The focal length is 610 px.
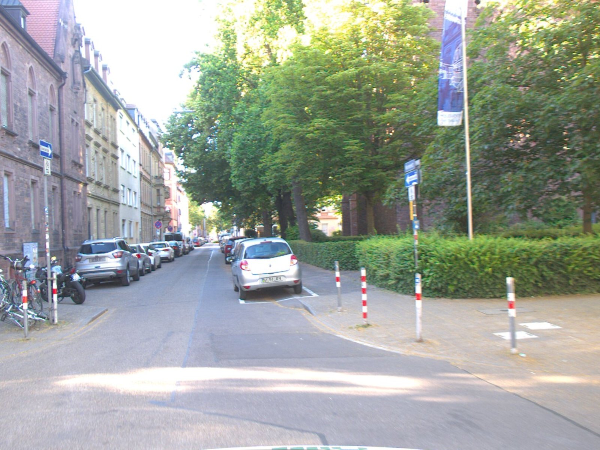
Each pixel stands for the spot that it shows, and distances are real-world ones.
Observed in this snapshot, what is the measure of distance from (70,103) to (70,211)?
17.9ft

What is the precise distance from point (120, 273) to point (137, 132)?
40.5 meters

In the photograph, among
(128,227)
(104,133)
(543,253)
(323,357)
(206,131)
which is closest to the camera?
(323,357)

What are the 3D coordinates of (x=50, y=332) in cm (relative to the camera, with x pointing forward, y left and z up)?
(1097, 455, -187)

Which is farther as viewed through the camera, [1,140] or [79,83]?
[79,83]

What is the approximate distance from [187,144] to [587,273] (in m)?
42.4

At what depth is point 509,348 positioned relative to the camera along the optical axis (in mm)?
8240

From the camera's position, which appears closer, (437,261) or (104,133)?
(437,261)

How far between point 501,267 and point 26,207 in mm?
19326

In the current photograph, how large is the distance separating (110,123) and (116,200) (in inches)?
214

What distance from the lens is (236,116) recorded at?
1306 inches

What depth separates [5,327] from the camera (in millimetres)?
11396

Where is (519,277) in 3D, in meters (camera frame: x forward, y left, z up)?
(12.74, -4.58, -1.05)

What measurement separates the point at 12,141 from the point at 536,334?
20.6m

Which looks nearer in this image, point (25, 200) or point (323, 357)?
point (323, 357)

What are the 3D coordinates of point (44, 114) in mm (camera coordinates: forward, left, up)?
(27390, 11689, 4829)

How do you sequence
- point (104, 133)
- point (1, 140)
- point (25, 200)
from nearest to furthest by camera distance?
point (1, 140) < point (25, 200) < point (104, 133)

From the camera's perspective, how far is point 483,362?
7664 mm

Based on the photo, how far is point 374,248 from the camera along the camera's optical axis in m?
16.3

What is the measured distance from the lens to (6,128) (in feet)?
74.2

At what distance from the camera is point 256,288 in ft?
51.7

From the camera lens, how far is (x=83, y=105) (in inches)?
1364

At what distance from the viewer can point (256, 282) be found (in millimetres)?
15531
